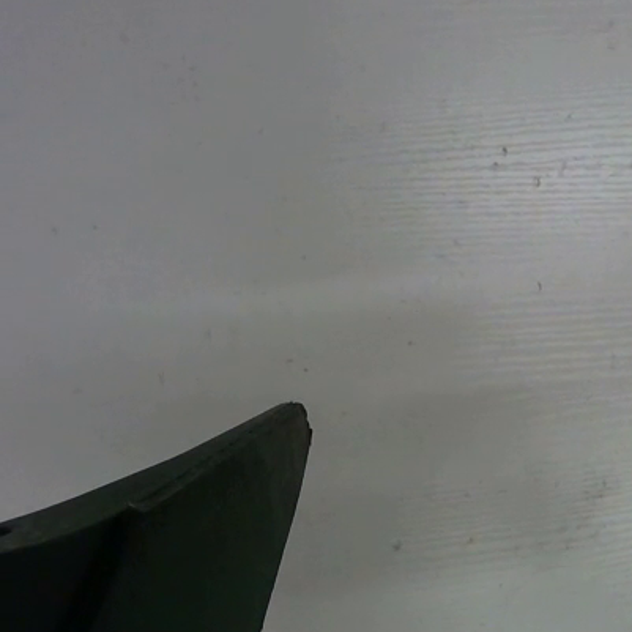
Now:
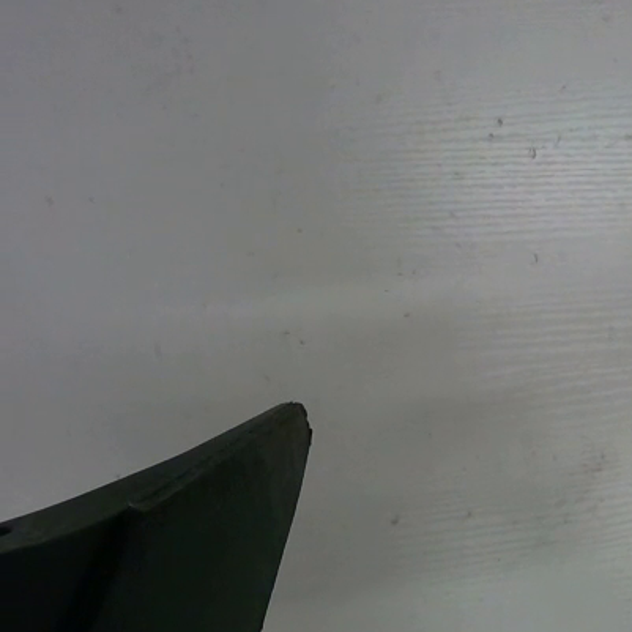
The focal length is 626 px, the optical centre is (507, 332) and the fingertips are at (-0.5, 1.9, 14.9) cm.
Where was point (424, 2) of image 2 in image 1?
[430, 30]
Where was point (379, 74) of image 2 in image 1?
[383, 102]
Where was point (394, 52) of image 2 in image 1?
[399, 80]
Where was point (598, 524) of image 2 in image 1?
[599, 548]
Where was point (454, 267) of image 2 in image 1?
[458, 292]
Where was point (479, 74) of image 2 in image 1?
[484, 103]
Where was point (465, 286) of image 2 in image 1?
[469, 309]
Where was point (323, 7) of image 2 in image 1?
[328, 32]
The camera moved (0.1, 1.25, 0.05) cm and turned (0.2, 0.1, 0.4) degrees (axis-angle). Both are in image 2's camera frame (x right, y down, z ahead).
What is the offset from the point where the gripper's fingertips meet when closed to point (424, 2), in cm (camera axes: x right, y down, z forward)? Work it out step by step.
Same point in image 1: (430, 30)
Lens distortion: small
Without the rotation = (430, 30) rotated by (-0.2, -0.1, -0.4) degrees = (427, 33)
Parallax in y = 33 - 2 = 31 px
Pixels from centre = 33 - 332 = -299 px
Depth = (focal length * move down - pixels from centre * move ahead) / parallax = (626 * 1.25 - (-299) * 0.05) / 31 = (782.5 - (-14.95)) / 31 = 797.45 / 31 = 25.7 cm
Right of the camera ~ -3.4 cm
Down from the camera ~ -13.7 cm
From the fingertips = (right, down, depth) - fingertips = (-3.4, -13.7, 25.7) - (-0.5, 1.9, 14.9) = (-2.9, -15.6, 10.8) cm
Between the fingers? no
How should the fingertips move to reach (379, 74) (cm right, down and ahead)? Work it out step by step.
Same point in image 1: (383, 102)
Lens distortion: small
Without the rotation = (383, 102) rotated by (-0.2, -0.1, -0.4) degrees = (380, 105)
Parallax in y = 105 - 74 = 31 px
Pixels from centre = 105 - 332 = -227 px
Depth = (focal length * move down - pixels from centre * move ahead) / parallax = (626 * 1.25 - (-227) * 0.05) / 31 = (782.5 - (-11.35)) / 31 = 793.85 / 31 = 25.6 cm
Right of the camera = (x - centre x) * depth / focal length = (379 - 507) * 25.6 / 626 = -5.2 cm
Down from the camera = (y - centre y) * depth / focal length = (74 - 332) * 25.6 / 626 = -10.6 cm
From the fingertips = (right, down, depth) - fingertips = (-5.2, -10.6, 25.6) - (-0.5, 1.9, 14.9) = (-4.7, -12.5, 10.7) cm
Between the fingers? no
